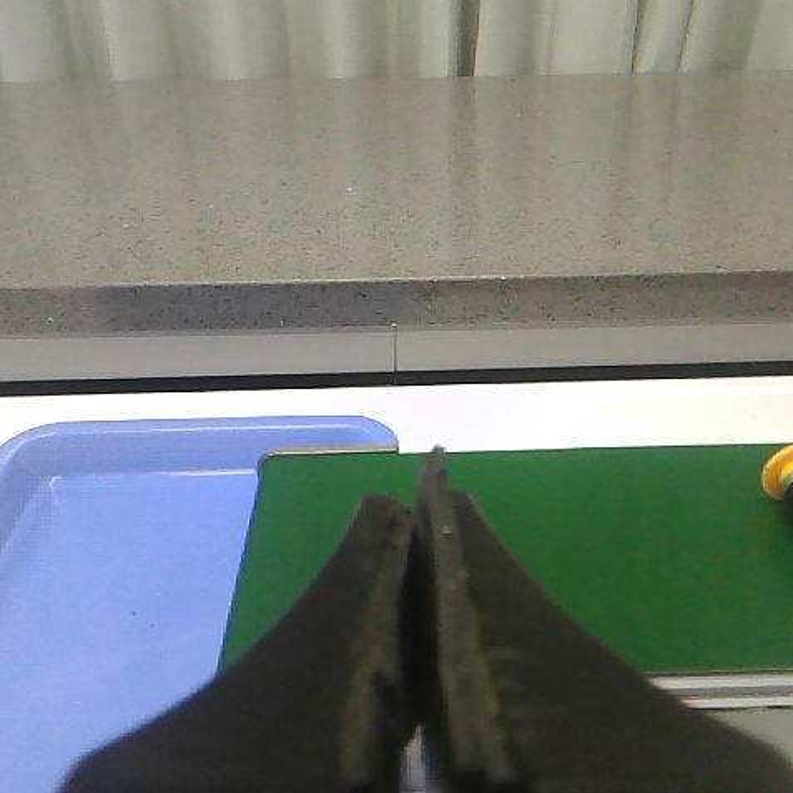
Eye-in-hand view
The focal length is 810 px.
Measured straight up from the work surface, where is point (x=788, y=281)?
It's 8.6 centimeters up.
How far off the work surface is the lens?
It's 35.8 centimeters up.
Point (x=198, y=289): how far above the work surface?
It's 8.8 centimeters up.
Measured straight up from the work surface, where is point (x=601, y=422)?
It's 0.0 centimeters up.
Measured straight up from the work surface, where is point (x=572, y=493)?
Its height is 6.8 centimeters.
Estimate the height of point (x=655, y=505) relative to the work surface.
Its height is 6.8 centimeters.
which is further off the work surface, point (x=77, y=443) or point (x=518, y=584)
Point (x=518, y=584) is higher.
